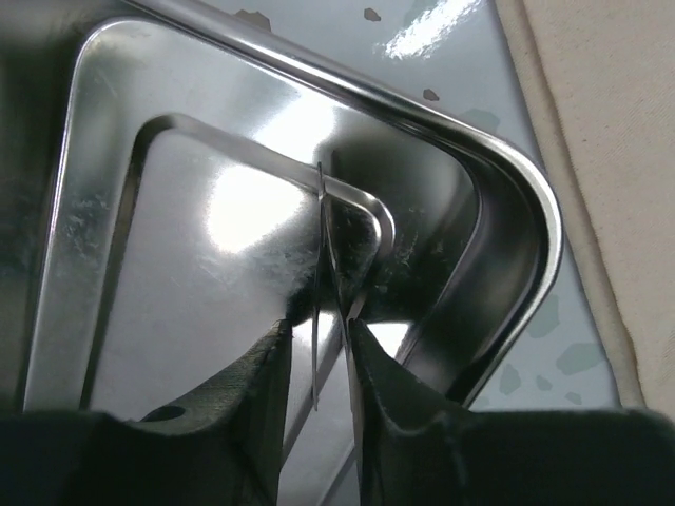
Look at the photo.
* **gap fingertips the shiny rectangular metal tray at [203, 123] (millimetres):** 79
